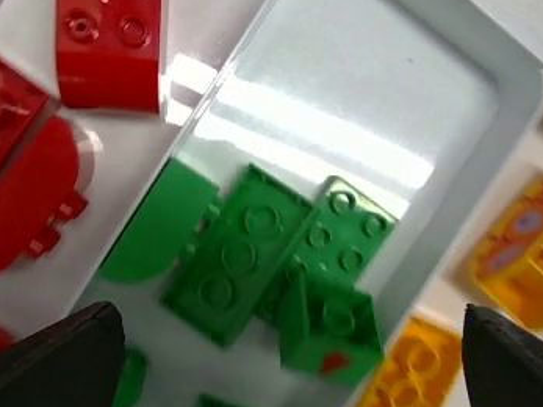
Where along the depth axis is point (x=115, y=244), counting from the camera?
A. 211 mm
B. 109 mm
A. 211 mm
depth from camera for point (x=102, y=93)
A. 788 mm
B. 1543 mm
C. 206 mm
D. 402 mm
C. 206 mm
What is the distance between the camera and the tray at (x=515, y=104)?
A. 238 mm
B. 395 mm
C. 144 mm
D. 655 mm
A. 238 mm
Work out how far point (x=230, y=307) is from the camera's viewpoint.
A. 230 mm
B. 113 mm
A. 230 mm
